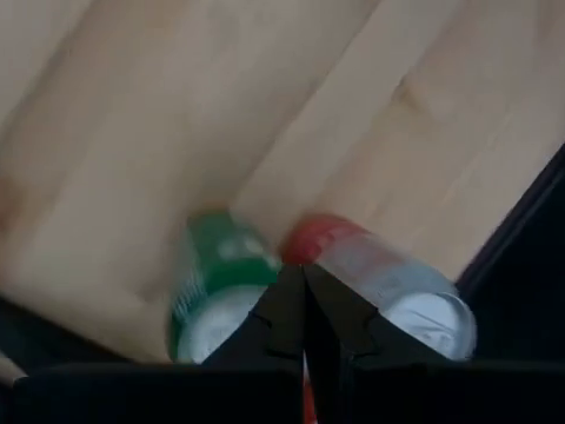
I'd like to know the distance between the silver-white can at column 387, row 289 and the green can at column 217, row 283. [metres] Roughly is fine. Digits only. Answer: 0.08
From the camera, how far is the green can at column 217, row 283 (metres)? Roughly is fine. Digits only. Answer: 0.16
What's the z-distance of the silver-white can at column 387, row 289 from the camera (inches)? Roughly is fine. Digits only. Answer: 7
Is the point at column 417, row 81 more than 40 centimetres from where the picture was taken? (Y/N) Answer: N
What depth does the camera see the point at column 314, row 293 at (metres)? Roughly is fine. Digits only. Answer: 0.08
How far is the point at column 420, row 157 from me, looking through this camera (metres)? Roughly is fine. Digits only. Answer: 0.30
